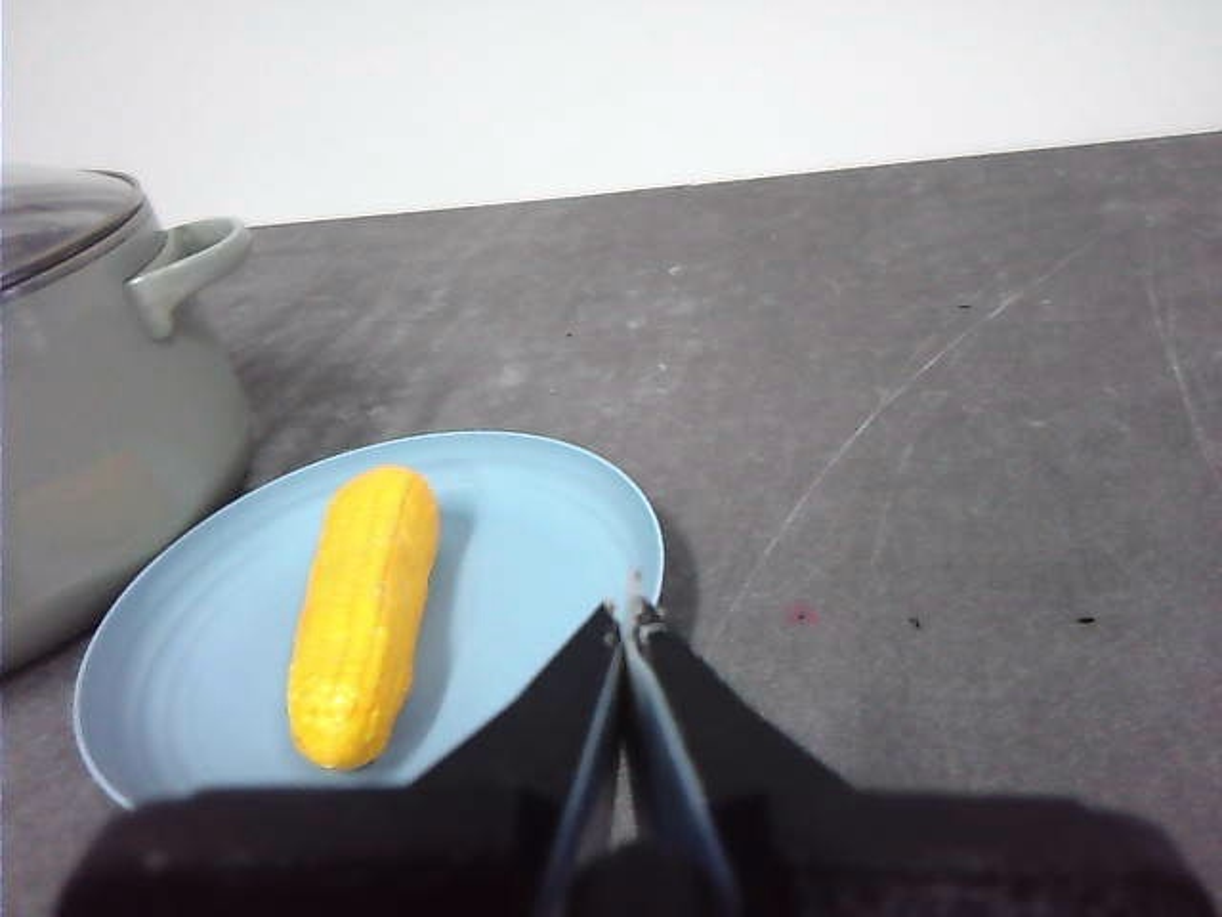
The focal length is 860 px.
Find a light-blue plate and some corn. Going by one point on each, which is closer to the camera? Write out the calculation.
Light-blue plate: pixel (548, 530), depth ≈ 35.2 cm
Corn: pixel (363, 610), depth ≈ 27.4 cm
Comparison: 27.4 < 35.2
Answer: corn
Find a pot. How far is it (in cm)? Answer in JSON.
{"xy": [125, 405], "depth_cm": 32.1}
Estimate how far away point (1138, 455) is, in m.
0.348
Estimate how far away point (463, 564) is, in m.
0.342
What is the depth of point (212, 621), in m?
0.327
